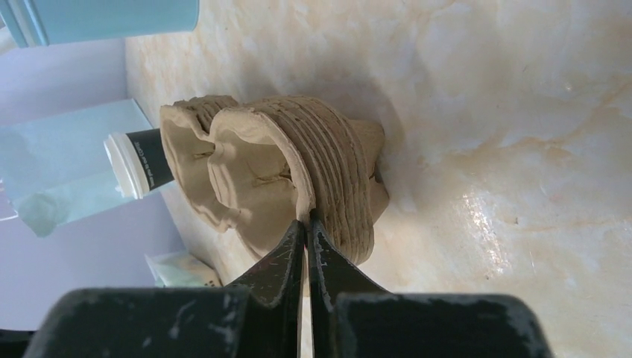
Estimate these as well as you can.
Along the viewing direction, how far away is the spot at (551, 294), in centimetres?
14.8 centimetres
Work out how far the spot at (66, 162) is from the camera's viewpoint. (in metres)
0.613 metres
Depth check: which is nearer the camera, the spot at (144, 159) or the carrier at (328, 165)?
The carrier at (328, 165)
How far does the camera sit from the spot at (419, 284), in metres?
0.216 metres
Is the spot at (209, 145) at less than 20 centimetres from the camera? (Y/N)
N
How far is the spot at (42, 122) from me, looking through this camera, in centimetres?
66.1 centimetres
